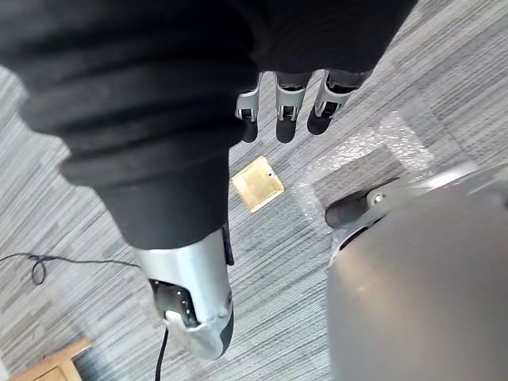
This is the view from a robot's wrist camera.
I need the width of the brass floor plate. In centimetres, please. -> Probably around 10.7 cm.
I want the one farther from the camera, the black garment or the brass floor plate. -> The brass floor plate sits farther back.
need distance the brass floor plate at (258, 186) to the black garment at (136, 81)
In centimetres, please. -> It comes to 57.4 cm.
